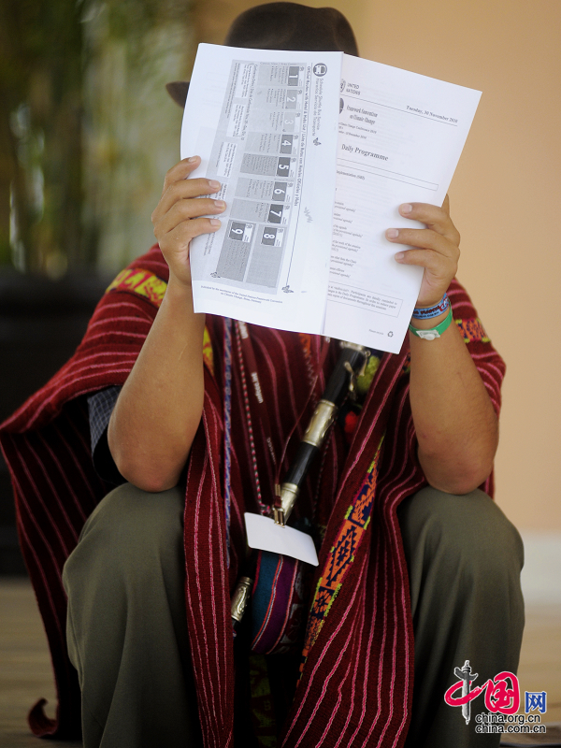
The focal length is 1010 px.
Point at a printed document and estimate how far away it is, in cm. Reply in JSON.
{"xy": [316, 184], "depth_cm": 104.9}
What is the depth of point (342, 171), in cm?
105.6
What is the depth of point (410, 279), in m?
1.073
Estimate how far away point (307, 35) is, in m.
1.213
